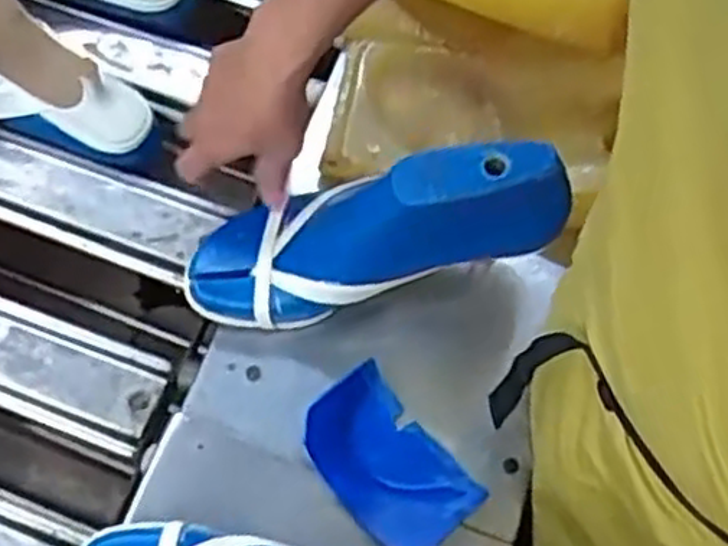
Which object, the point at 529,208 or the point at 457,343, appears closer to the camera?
the point at 529,208

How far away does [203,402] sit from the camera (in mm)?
655

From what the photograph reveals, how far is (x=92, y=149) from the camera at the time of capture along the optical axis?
0.75 meters

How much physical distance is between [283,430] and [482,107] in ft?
0.97

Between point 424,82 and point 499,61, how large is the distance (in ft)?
0.20

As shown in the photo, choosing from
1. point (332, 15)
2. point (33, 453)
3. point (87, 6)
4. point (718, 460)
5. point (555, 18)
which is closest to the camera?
point (718, 460)

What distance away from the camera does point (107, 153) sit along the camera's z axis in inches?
29.67

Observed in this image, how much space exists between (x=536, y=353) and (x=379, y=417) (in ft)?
0.43

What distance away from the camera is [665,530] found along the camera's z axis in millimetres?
520

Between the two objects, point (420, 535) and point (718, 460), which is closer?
point (718, 460)

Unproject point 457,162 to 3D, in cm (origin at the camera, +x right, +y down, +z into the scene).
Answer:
(5.7, -6.7, 57.2)

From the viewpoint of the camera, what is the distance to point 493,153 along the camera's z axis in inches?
22.39

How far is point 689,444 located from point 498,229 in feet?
0.64

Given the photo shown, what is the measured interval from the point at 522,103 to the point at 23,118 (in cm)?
39.1

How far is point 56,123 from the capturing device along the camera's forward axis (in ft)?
2.43

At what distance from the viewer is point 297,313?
2.159 feet

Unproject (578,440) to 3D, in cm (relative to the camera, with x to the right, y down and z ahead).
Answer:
(13.2, 10.2, 58.4)

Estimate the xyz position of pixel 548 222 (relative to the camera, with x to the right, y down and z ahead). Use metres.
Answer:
(0.118, -0.032, 0.602)

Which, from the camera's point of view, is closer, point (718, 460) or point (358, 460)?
point (718, 460)

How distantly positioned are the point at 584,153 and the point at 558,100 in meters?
0.05

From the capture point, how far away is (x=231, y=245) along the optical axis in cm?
67.8

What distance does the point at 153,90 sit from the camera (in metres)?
0.79

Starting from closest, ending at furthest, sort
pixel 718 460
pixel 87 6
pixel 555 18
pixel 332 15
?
pixel 718 460
pixel 332 15
pixel 555 18
pixel 87 6
